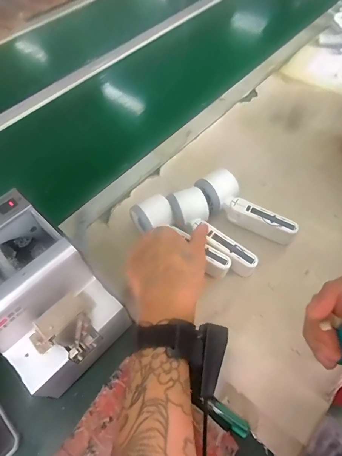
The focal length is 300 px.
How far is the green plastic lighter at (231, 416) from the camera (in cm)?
33.9
